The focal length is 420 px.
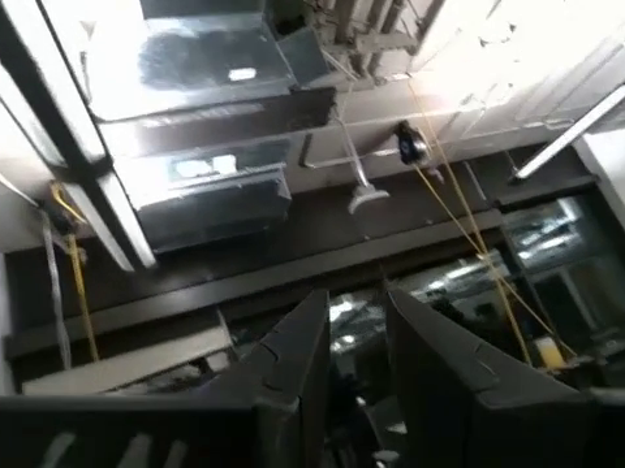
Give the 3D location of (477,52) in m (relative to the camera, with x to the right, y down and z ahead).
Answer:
(1.217, -1.342, 3.080)

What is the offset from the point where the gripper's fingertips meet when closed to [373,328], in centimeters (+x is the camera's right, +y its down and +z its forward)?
(60.1, 93.6, 415.8)

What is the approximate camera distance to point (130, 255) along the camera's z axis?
2515mm

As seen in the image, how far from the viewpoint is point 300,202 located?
14.625 ft

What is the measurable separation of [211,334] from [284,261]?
97.2cm

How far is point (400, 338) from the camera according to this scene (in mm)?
92

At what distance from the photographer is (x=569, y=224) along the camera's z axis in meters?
4.964

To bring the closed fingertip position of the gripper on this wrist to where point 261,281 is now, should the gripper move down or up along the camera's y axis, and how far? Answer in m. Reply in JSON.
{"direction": "down", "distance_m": 0.437}

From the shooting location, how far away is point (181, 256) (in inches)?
158.31

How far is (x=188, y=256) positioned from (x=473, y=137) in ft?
10.217

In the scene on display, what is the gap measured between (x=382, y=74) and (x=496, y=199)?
8.256ft

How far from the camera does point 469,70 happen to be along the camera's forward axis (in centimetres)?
326.9

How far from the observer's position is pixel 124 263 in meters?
2.608

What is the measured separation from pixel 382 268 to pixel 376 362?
0.952 meters

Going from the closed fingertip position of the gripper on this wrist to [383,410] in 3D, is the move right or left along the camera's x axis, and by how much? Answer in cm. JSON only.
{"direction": "right", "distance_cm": 58.9}

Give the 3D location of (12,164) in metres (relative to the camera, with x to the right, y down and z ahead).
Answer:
(-2.071, -0.481, 2.936)

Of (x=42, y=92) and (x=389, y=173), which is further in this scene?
(x=389, y=173)

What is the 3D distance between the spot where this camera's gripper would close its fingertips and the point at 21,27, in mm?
1274

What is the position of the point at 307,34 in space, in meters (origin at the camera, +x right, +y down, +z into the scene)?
(-0.025, -1.136, 2.395)

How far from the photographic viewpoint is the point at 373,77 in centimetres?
305.2

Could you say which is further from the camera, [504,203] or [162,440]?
[504,203]

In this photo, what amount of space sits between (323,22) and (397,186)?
2.514 m

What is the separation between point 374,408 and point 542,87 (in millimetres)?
3217

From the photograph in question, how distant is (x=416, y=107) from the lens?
3574 millimetres

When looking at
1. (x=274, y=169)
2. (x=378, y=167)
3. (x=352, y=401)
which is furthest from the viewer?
(x=378, y=167)

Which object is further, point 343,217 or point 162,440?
point 343,217

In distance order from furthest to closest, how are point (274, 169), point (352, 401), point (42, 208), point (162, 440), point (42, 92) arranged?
point (352, 401)
point (42, 208)
point (274, 169)
point (42, 92)
point (162, 440)
